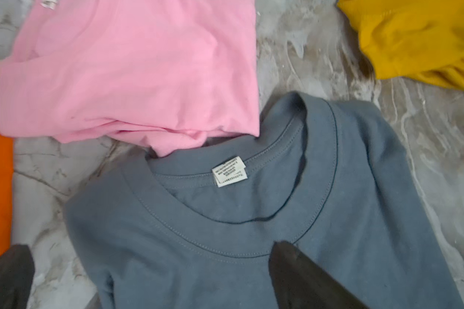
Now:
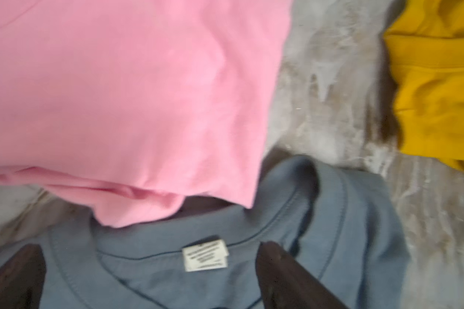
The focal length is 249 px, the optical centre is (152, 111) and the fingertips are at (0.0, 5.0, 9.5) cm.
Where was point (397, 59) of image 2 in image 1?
[350, 15]
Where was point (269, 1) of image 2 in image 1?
[237, 0]
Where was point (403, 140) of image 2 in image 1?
[374, 69]
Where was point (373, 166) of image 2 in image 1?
[363, 97]
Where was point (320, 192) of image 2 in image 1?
[307, 111]
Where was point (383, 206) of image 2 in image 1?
[370, 117]
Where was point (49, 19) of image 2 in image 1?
[108, 41]
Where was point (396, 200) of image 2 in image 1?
[398, 122]
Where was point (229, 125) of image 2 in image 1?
[228, 81]
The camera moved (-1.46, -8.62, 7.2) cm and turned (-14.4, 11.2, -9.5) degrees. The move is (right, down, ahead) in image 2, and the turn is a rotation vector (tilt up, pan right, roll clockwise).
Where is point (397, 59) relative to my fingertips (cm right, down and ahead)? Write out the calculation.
Same point in image 1: (350, 15)
Lens distortion: small
Corrected for the turn = (350, 15) rotated by (14.4, -11.2, 9.5) degrees = (314, -15)
Shift in x = 314 - 397 = -83 px
Pixels from centre = 314 - 152 = 162 px
Depth = (focal length * move right - pixels from centre * move ahead) / shift = (249 * (-1.46) - 162 * 7.2) / (-83) = (-363.54 - 1166.4) / (-83) = -1529.94 / (-83) = 18.4 cm
Right of the camera ≈ 18.2 cm
Down from the camera ≈ -3.7 cm
Offset = (right, down, depth) - fingertips = (18.2, -3.7, 18.4) - (0.0, 5.0, 9.5) = (18.2, -8.7, 8.9) cm
Between the fingers? no
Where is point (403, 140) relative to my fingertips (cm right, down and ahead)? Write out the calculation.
Same point in image 1: (374, 69)
Lens distortion: small
Corrected for the turn = (374, 69) rotated by (14.4, -11.2, 9.5) degrees = (316, 43)
Shift in y = 43 - 140 = -97 px
Pixels from centre = 43 - 111 = -68 px
Depth = (focal length * move down - pixels from centre * move ahead) / shift = (249 * (-8.62) - (-68) * 7.2) / (-97) = (-2146.38 - (-489.6)) / (-97) = -1656.78 / (-97) = 17.1 cm
Right of the camera ≈ 17.3 cm
Down from the camera ≈ 1.8 cm
Offset = (right, down, depth) - fingertips = (17.3, 1.8, 17.1) - (0.0, 5.0, 9.5) = (17.3, -3.2, 7.6) cm
Between the fingers? no
